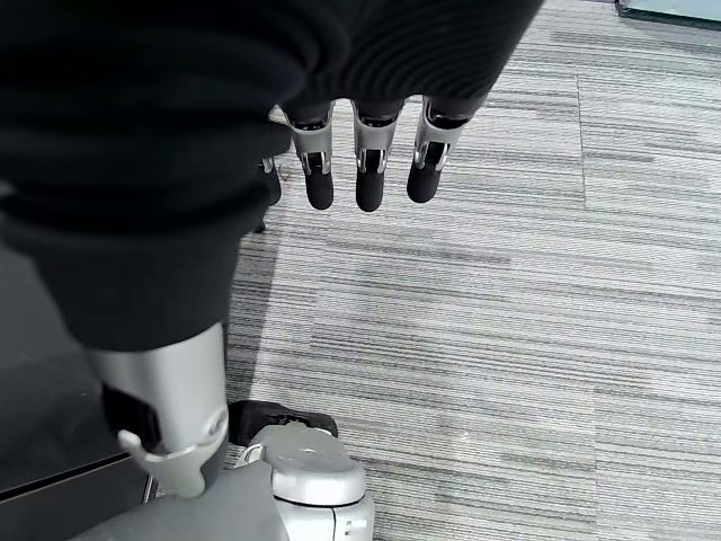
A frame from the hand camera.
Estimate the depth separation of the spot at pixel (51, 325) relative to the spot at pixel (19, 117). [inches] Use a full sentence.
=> The depth gap between the spot at pixel (19, 117) and the farther spot at pixel (51, 325) is 6.8 inches.
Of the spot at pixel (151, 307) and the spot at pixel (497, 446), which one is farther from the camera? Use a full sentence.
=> Between the spot at pixel (497, 446) and the spot at pixel (151, 307), the one lying at greater depth is the spot at pixel (497, 446).
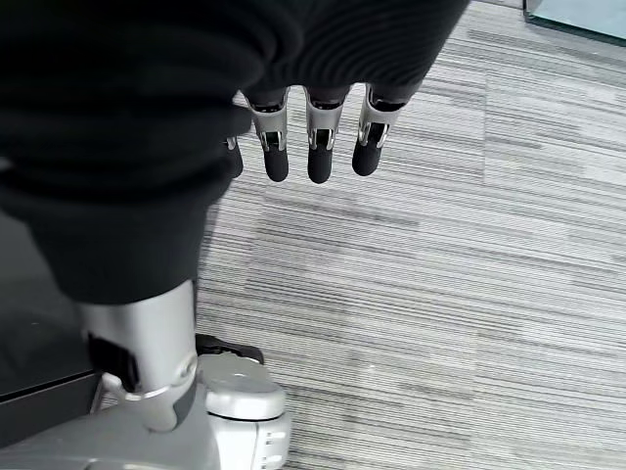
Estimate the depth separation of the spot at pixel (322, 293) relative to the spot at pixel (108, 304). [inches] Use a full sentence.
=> The depth gap between the spot at pixel (108, 304) and the farther spot at pixel (322, 293) is 20.8 inches.
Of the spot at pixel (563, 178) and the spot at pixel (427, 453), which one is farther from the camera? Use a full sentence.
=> Between the spot at pixel (427, 453) and the spot at pixel (563, 178), the one lying at greater depth is the spot at pixel (563, 178).
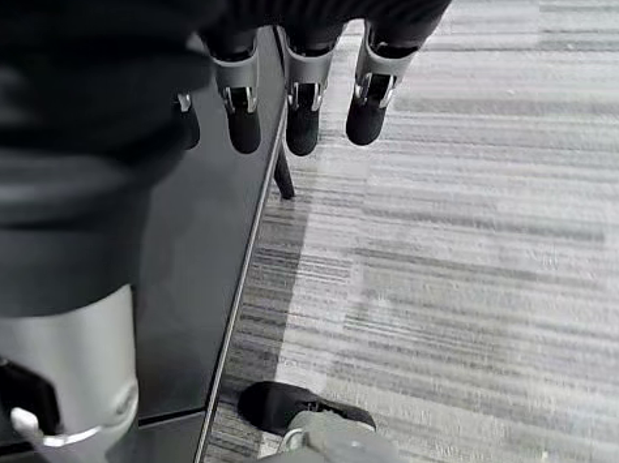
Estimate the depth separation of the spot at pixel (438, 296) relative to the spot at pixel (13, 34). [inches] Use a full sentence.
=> The depth gap between the spot at pixel (13, 34) and the farther spot at pixel (438, 296) is 22.2 inches.
